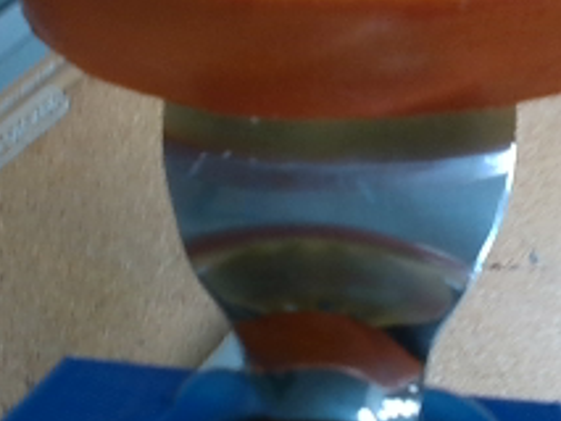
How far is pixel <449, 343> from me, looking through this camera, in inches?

14.8 inches.

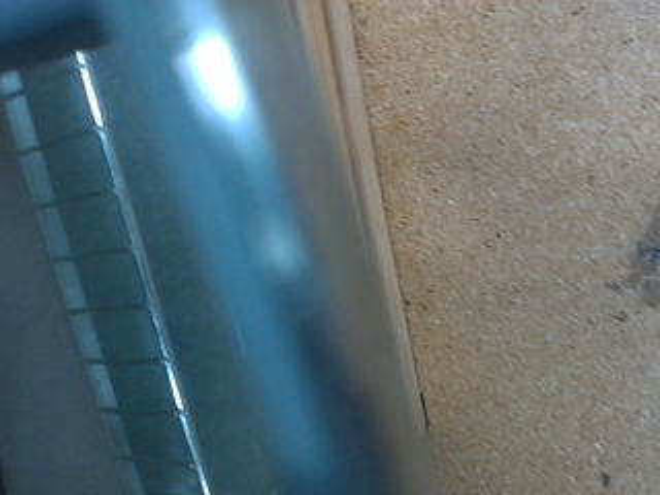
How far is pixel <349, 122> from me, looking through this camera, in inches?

10.7 inches.

